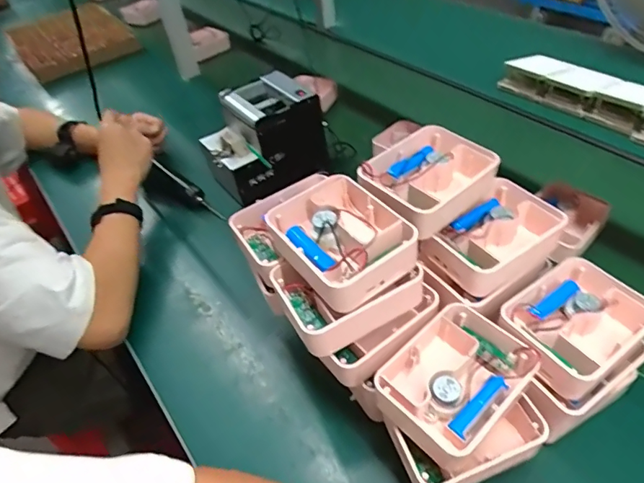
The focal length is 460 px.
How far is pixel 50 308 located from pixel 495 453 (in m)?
0.50

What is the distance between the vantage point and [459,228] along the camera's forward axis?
48.1 cm

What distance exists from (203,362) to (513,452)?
0.37 metres

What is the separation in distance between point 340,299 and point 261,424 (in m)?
0.21

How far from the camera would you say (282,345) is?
0.63 metres

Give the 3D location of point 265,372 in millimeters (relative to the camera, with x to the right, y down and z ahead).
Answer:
(-69, 161, 569)

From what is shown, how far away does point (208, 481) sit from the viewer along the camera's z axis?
1.189 ft

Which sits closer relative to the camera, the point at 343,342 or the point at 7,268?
the point at 343,342

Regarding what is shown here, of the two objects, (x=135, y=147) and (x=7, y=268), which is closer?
(x=7, y=268)

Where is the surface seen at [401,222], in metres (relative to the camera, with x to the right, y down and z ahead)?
(0.073, -0.017, 0.417)

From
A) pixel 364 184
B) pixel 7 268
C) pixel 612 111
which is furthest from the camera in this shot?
pixel 612 111

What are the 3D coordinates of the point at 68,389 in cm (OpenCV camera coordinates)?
(-41.2, 24.2, 77.3)

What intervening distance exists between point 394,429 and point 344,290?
5.56 inches

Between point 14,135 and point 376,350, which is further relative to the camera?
point 14,135

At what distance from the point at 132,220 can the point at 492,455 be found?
0.55m

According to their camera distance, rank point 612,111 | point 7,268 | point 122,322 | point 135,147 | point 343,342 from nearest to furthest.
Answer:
point 343,342, point 7,268, point 122,322, point 135,147, point 612,111

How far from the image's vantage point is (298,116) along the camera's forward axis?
738 mm

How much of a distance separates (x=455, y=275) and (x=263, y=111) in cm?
46.1

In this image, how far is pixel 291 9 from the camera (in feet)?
5.54

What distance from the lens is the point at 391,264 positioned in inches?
15.75

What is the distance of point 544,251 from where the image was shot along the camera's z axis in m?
0.46

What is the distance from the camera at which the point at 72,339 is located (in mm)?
564

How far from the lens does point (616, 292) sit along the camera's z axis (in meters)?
0.44
